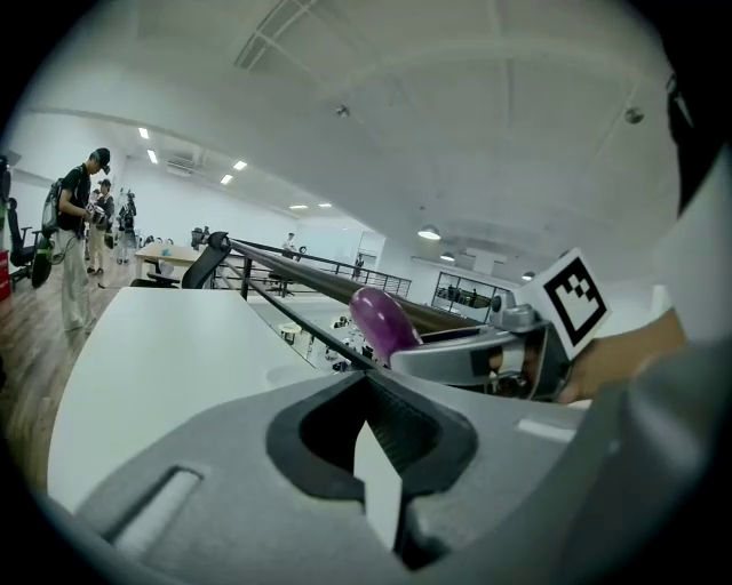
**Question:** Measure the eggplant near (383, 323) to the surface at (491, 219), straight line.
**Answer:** 576 centimetres

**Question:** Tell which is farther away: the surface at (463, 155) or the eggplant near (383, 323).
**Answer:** The surface at (463, 155)

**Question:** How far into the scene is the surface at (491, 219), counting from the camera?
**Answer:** 414 centimetres

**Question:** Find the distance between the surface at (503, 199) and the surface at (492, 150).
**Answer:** 152 centimetres

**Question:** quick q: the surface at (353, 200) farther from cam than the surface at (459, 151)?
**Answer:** Yes

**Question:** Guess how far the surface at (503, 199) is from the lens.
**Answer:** 310 centimetres

